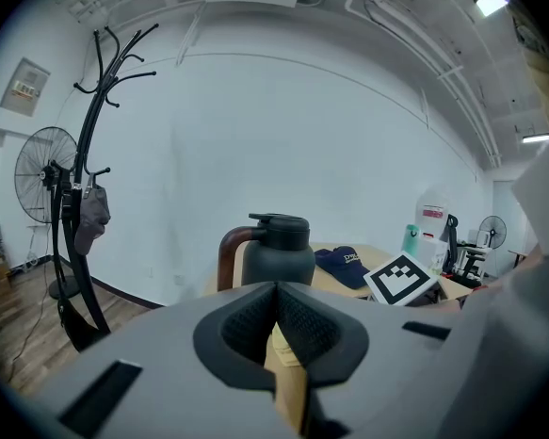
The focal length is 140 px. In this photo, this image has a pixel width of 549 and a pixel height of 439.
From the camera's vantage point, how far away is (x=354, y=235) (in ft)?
3.450

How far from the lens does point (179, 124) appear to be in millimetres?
777

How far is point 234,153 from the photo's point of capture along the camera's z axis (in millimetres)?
860

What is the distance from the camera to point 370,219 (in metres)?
1.058

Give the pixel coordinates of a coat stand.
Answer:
[83, 153]

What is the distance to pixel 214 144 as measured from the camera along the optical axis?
834 millimetres

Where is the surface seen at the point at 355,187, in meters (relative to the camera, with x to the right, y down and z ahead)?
(0.627, -0.240, 1.000)

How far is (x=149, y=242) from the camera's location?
0.865 m

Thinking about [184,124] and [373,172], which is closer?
[184,124]

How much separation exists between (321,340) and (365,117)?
1490 mm

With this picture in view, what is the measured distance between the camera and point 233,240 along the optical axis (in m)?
0.197

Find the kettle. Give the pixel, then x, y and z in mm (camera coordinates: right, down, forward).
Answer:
(279, 252), at (8, 54, 228)

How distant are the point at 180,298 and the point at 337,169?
1579 millimetres

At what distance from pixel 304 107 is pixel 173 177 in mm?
1057

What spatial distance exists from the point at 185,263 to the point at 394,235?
70.84 inches

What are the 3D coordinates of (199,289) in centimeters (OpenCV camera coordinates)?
(-56.8, 53.7, 95.8)

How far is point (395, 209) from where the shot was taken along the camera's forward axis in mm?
1091

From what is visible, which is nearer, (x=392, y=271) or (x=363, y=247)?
(x=392, y=271)

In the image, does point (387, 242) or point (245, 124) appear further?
point (387, 242)
